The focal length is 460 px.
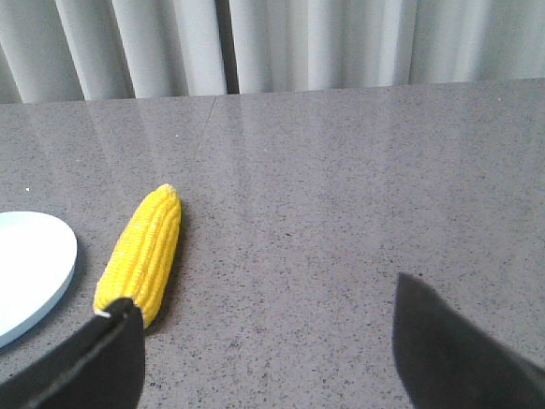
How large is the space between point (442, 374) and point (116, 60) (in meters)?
0.764

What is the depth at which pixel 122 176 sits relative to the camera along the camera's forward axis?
1.839 ft

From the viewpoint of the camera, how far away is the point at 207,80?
0.733 m

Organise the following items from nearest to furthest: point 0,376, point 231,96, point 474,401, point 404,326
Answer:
point 474,401 < point 404,326 < point 0,376 < point 231,96

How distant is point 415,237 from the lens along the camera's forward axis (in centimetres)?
43.9

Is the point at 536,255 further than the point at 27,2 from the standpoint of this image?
No

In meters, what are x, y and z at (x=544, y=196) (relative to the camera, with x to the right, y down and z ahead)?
(0.277, -0.009, 0.481)

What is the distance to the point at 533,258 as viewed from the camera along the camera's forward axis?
40.9 centimetres

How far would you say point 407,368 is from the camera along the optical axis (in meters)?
0.110

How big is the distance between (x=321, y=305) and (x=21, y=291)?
0.260 metres

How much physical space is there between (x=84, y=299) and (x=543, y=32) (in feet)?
2.381

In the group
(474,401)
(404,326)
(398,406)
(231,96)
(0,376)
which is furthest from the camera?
(231,96)

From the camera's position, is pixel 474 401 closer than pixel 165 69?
Yes

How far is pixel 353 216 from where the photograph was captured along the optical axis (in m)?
0.471

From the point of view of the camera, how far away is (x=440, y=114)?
0.648 meters

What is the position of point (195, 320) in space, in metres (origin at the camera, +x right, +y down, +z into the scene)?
(-0.062, 0.094, 0.373)

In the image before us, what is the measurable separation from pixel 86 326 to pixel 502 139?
1.935 ft

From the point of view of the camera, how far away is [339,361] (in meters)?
0.335

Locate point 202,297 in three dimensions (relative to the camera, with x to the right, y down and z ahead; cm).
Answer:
(-5.9, 7.9, 39.2)

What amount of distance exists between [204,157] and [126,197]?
11.6 centimetres

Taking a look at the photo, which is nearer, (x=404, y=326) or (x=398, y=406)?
(x=404, y=326)

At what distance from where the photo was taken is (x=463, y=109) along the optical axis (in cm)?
65.7

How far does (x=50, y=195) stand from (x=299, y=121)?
33.9cm
